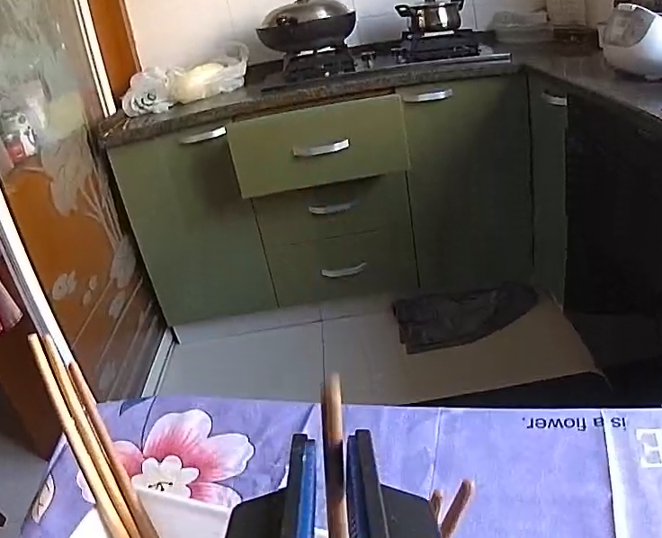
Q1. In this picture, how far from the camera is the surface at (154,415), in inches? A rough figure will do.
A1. 20 inches.

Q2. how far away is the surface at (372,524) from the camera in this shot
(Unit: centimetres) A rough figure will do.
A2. 9 centimetres.

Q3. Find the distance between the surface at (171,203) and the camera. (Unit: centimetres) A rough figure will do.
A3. 166 centimetres.

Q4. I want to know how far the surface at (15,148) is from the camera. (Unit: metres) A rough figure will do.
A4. 1.16 metres.

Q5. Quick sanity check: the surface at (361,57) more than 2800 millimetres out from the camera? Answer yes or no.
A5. No.

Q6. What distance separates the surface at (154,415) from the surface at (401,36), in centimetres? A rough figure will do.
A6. 168 centimetres.

